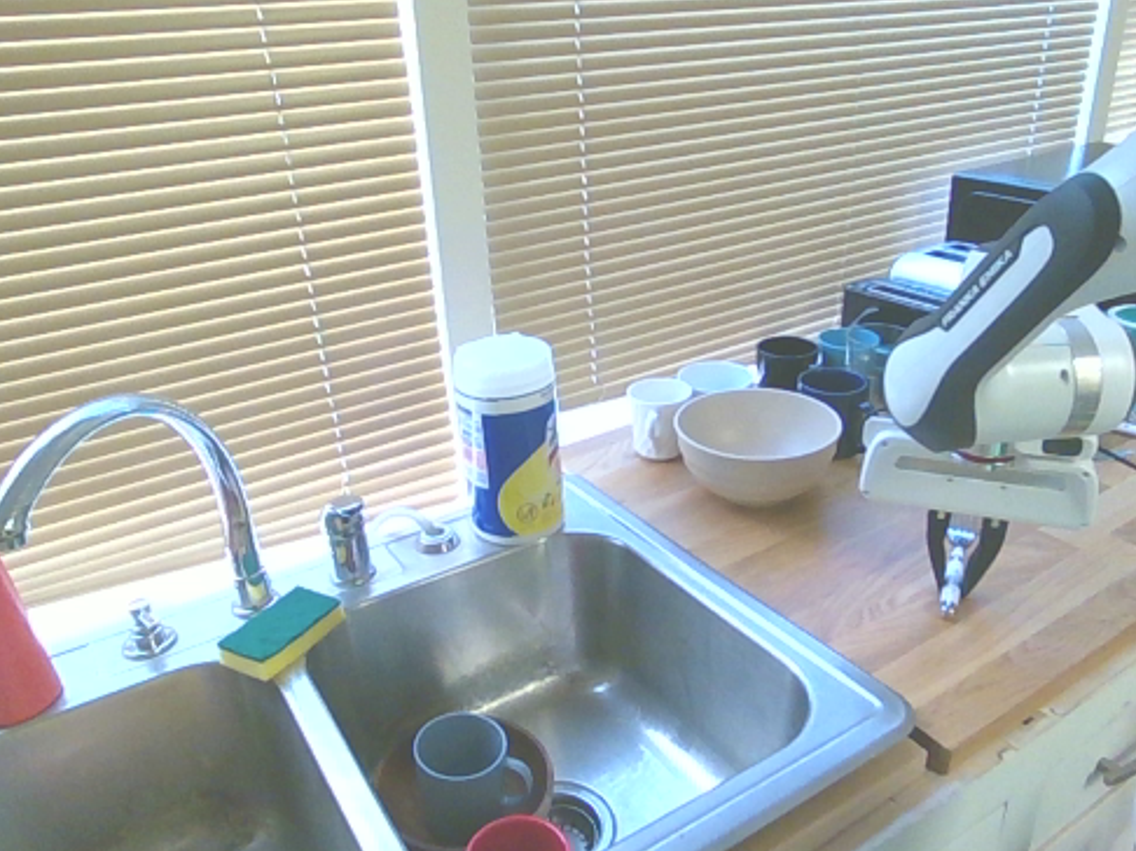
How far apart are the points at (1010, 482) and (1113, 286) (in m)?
0.33
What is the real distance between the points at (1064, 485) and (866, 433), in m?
0.17
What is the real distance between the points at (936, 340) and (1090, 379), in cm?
11.5
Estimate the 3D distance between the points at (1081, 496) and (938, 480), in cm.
11.4
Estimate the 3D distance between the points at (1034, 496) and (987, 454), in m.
0.07
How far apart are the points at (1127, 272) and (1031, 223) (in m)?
0.06
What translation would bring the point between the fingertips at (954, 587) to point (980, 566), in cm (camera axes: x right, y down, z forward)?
1.0, -2.6, -3.2
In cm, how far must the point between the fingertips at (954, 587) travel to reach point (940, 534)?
7.1
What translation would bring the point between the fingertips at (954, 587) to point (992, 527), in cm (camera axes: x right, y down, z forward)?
1.1, -6.7, -5.4
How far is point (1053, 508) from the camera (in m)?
0.82
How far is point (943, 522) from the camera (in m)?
0.87
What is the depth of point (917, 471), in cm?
84.6
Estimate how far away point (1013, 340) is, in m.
0.59
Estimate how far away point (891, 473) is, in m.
0.86
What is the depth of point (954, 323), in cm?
63.1
